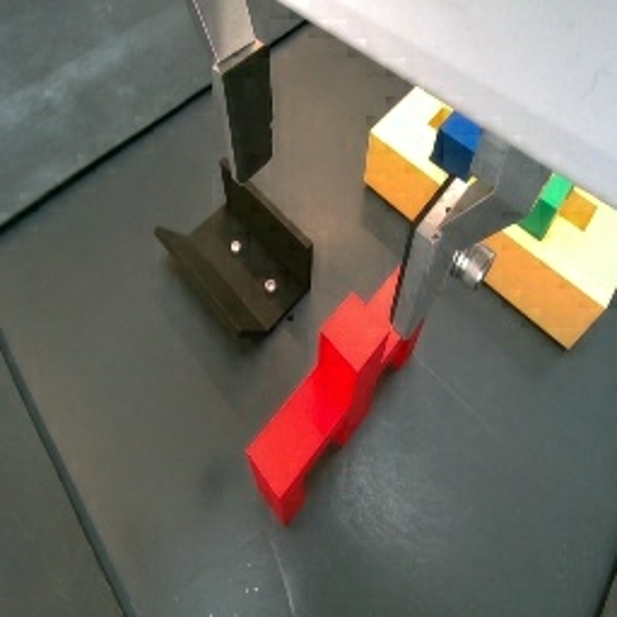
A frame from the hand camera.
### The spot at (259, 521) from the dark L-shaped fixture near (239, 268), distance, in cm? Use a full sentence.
As the crow flies, the spot at (259, 521) to the dark L-shaped fixture near (239, 268) is 17.3 centimetres.

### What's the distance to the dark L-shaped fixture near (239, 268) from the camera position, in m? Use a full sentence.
From where the picture was taken, the dark L-shaped fixture near (239, 268) is about 0.363 metres away.

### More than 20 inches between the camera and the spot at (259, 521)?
no

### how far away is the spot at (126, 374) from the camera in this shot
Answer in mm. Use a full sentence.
The spot at (126, 374) lies at roughly 323 millimetres from the camera.

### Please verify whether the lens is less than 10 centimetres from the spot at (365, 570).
no

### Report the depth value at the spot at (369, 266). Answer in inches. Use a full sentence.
In camera coordinates, the spot at (369, 266) has a depth of 14.6 inches.

